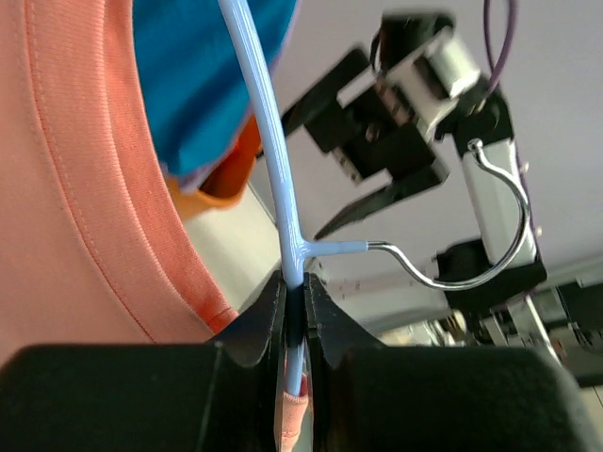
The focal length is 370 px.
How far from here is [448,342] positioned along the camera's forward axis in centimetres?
153.1

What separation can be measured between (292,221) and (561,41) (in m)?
0.726

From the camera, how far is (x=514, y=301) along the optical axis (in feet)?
1.600

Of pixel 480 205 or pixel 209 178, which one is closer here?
pixel 480 205

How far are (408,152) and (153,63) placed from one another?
0.714ft

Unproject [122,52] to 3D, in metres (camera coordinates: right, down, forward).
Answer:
(-0.054, -0.053, 0.109)

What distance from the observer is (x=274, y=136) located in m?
0.115

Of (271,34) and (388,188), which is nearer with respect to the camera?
(271,34)

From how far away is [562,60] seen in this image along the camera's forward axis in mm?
621

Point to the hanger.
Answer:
(268, 140)

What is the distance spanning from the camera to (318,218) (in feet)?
3.050

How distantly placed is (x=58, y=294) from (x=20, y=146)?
5.2cm

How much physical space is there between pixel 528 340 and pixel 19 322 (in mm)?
1097

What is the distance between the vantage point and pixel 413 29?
339 mm

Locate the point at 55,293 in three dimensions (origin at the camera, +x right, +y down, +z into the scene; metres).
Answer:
(-0.087, 0.022, 0.128)

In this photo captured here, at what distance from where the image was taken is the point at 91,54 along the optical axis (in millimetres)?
100

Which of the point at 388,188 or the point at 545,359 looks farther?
the point at 388,188

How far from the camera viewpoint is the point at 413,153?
32.8 centimetres
